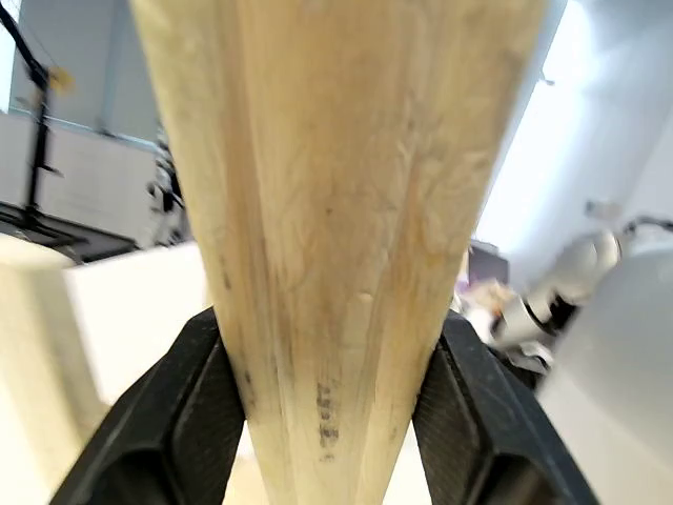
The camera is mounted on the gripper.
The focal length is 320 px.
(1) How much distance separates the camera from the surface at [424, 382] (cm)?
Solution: Around 7.2 cm
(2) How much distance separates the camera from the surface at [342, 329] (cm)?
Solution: Around 6.0 cm
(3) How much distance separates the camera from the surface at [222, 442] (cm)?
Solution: Around 6.7 cm
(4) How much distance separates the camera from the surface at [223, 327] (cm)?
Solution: Around 6.4 cm
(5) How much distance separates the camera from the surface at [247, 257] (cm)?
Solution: Around 5.5 cm
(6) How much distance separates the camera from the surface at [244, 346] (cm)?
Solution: Around 6.5 cm
